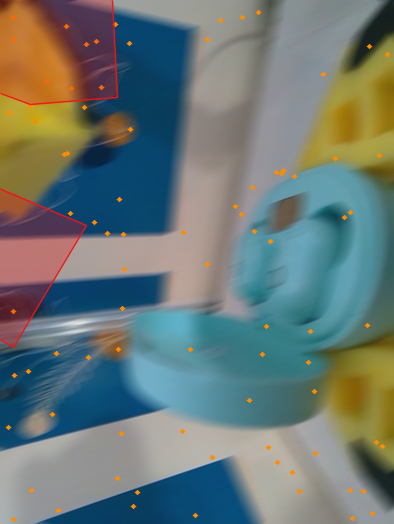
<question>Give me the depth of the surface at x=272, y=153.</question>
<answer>Around 59.9 centimetres.</answer>
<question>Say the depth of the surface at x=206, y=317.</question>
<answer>Around 9.8 centimetres.</answer>
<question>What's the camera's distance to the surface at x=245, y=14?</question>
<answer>Around 60.7 centimetres.</answer>
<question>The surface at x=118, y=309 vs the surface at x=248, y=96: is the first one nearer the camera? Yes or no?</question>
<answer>No.</answer>
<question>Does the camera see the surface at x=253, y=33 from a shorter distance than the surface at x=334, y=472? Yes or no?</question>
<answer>No.</answer>
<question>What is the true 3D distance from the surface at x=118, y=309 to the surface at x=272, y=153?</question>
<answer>Around 52.9 centimetres.</answer>
